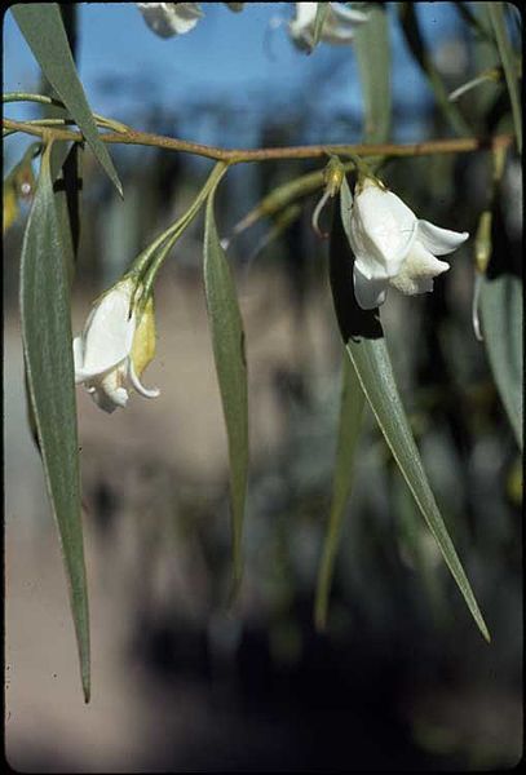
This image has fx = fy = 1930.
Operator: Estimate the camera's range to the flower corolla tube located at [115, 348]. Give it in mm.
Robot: 376 millimetres
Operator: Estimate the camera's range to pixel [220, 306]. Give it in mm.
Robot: 385 millimetres
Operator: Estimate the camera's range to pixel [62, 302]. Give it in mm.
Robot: 351 millimetres
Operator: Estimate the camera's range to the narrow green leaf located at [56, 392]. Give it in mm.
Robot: 344 millimetres
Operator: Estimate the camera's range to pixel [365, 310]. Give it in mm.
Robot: 379 millimetres
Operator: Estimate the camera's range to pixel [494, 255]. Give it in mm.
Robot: 494 millimetres
